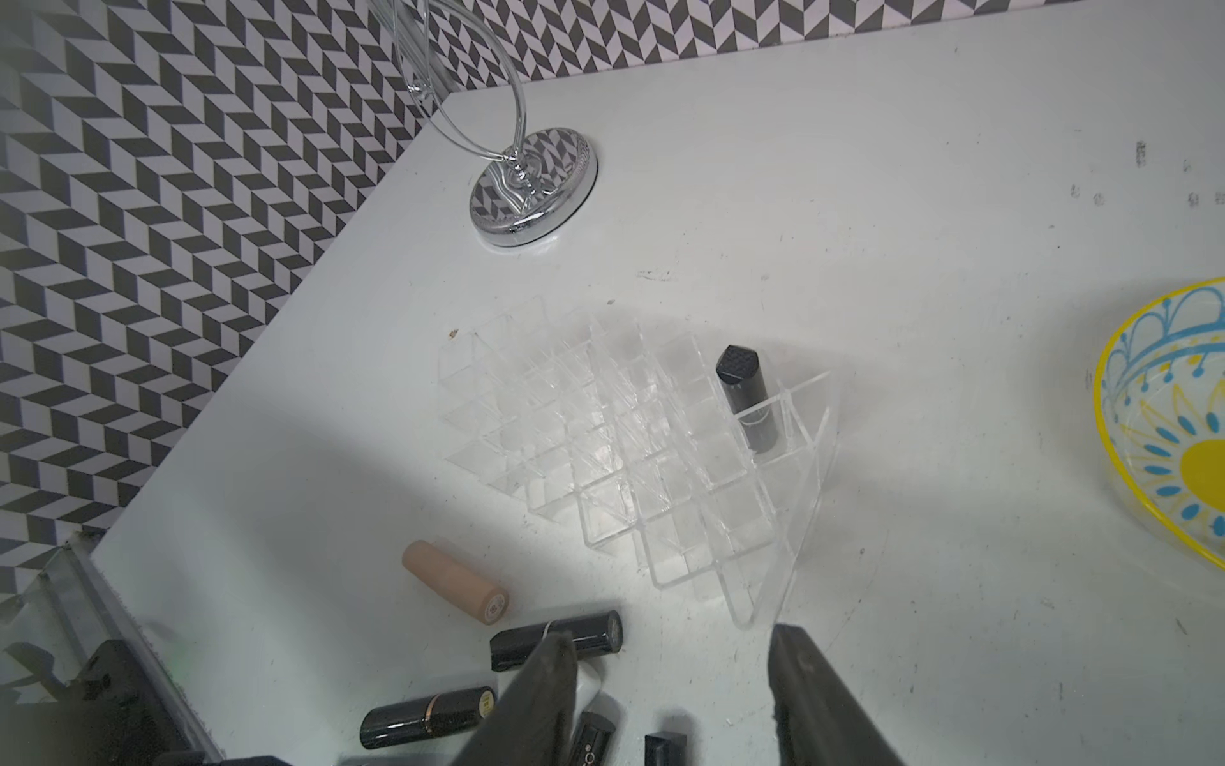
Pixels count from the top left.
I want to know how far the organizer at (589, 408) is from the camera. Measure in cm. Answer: Around 31.1 cm.
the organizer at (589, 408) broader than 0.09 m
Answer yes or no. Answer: Yes.
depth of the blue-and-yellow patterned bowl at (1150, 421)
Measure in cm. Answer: Around 18.9 cm.
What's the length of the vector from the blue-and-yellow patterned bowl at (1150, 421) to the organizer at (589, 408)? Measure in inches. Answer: Around 11.5 in.
